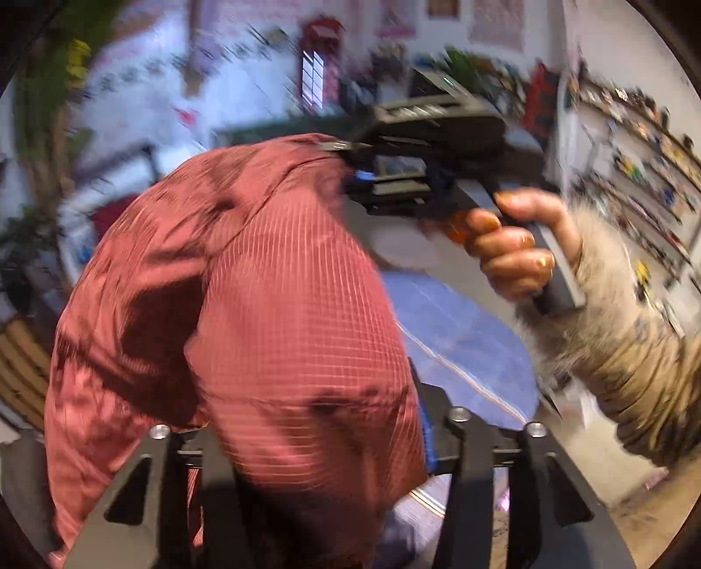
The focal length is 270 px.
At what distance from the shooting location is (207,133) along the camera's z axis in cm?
176.7

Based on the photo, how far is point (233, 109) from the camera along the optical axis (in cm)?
180.9
